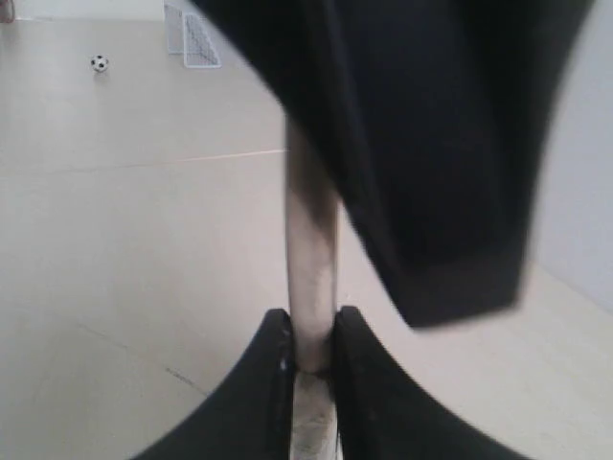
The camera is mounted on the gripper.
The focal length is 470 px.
Looking at this photo, is the spot at x=61, y=164 or the spot at x=85, y=90 farther from where the picture was taken?
The spot at x=85, y=90, it's more distant.
How far is the spot at x=385, y=340 from me, looking through this camera? Give it in cm.
That's 36.4 cm.
What is the distance between the camera and the spot at x=180, y=281? Give it in cm.
40.5 cm from the camera.
If I'm looking through this camera, how far away is the spot at x=165, y=39? Give it in cm.
Around 134.7 cm.
The spot at x=172, y=443 to the spot at x=317, y=320, how far? Give it in cm.
It comes to 4.2 cm.
Where along the depth axis is the spot at x=317, y=320, counting from the camera? Give it in cm.
Roughly 10.0 cm.
what is distance of the spot at x=172, y=443 to the camera
Give it in cm.
6.5 cm from the camera.
In three-dimensional space, how far apart are the spot at x=180, y=281 and the spot at x=85, y=90? Give it in cm.
About 62.2 cm.
